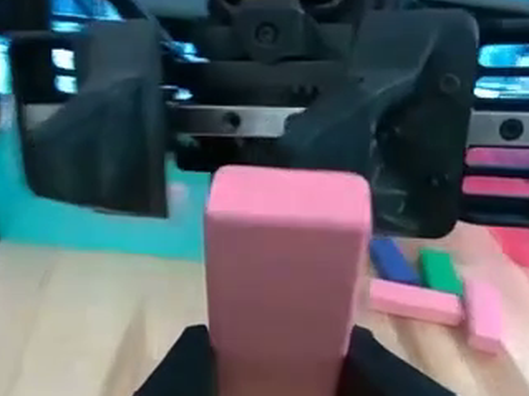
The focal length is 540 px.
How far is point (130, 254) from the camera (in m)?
0.451
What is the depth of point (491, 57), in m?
0.155
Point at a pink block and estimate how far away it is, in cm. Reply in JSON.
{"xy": [277, 320], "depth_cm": 8.9}
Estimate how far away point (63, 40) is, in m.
0.166
